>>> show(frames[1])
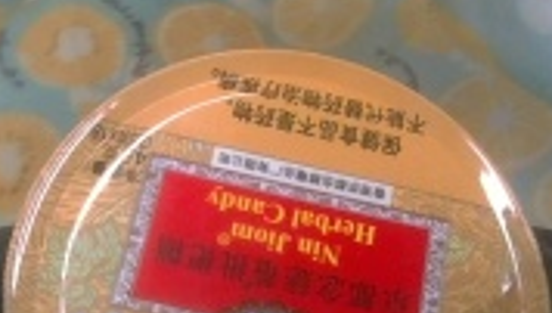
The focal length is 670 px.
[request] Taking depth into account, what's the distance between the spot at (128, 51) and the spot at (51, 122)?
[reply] 50 millimeters.
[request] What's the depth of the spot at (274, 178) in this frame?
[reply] 77 millimeters.
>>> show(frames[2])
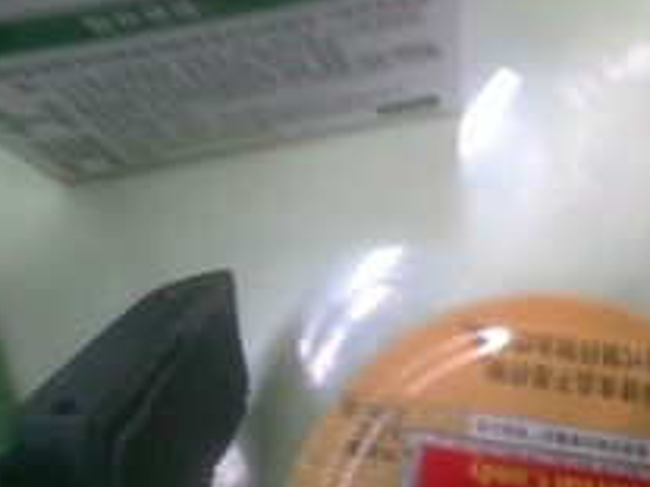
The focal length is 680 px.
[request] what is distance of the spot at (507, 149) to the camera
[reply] 122 millimeters.
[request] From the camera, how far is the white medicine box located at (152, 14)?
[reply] 87 millimeters.
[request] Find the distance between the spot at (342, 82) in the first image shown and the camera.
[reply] 83 millimeters.
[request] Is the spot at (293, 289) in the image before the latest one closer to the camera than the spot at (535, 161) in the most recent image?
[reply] Yes.
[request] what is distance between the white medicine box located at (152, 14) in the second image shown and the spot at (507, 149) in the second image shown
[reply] 65 millimeters.
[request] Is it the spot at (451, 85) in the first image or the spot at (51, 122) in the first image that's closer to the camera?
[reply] The spot at (51, 122) in the first image.
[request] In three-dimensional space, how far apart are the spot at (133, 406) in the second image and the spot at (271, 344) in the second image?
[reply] 50 millimeters.
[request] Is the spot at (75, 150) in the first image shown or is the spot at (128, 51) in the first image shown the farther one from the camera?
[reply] The spot at (128, 51) in the first image shown.
